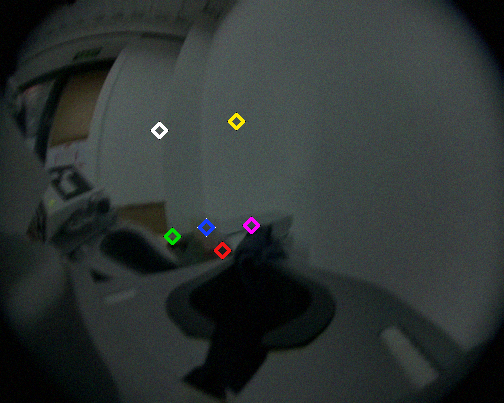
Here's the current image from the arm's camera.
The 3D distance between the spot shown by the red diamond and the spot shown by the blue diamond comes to 96 millimeters.
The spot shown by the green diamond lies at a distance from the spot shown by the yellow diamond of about 469 millimeters.
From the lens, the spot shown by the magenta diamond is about 131 millimeters away.
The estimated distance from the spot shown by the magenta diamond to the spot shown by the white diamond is 1000 millimeters.
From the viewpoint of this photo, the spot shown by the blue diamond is 380 millimeters away.
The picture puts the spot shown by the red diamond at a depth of 384 millimeters.
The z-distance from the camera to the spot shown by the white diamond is 670 millimeters.
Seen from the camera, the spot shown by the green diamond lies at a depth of 423 millimeters.
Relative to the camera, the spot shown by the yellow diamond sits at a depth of 304 millimeters.
